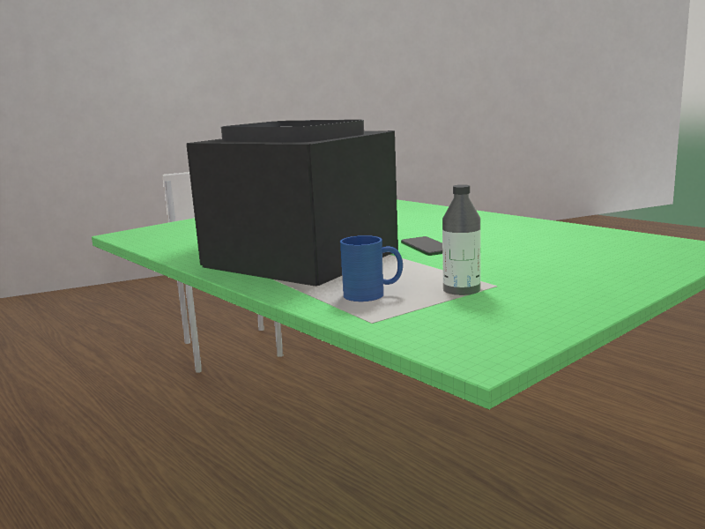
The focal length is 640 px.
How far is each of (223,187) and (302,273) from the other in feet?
0.834

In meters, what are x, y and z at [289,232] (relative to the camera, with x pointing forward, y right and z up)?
(1.256, -0.123, 0.063)

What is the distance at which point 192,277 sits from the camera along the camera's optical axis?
1.378 m

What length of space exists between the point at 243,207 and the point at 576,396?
1.742m

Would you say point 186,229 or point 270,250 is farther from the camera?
point 186,229

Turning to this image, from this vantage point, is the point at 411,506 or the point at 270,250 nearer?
the point at 270,250

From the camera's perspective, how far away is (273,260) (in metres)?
1.299

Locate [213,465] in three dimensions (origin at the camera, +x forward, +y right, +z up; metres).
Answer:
(2.166, -0.467, -0.675)

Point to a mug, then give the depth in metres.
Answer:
(365, 268), 1.132 metres

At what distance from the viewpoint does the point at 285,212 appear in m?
1.250

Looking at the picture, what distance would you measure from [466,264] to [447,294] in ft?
0.217

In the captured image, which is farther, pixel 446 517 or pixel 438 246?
pixel 446 517

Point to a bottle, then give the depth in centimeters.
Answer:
[461,245], 113.2 centimeters

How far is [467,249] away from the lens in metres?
1.134

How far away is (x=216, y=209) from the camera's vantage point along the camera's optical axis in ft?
4.456

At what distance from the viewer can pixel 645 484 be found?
6.399ft

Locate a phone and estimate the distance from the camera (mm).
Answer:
(424, 245), 1499 mm

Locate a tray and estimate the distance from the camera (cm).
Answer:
(293, 132), 123.8 cm

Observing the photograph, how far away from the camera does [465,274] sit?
114.6 cm

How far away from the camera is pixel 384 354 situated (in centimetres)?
94.1

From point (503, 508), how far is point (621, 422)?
0.692 meters
